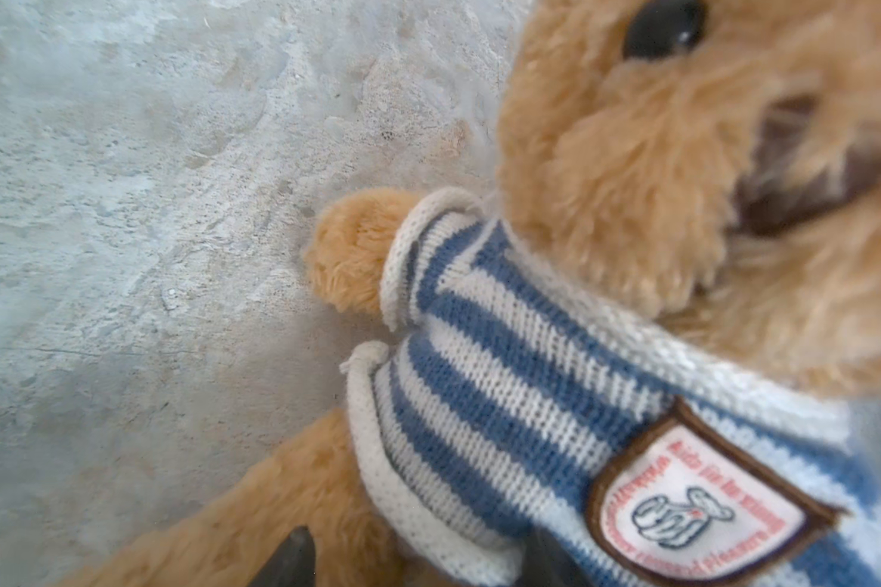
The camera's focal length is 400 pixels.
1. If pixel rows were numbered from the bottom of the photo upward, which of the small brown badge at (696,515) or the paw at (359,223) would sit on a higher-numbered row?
the paw
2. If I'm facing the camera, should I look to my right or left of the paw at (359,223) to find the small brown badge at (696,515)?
left
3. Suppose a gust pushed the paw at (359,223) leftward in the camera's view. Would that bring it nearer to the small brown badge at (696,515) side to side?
no
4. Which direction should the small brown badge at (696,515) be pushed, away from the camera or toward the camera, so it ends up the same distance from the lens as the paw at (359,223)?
away from the camera
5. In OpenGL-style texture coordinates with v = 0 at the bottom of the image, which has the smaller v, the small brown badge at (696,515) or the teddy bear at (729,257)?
the small brown badge
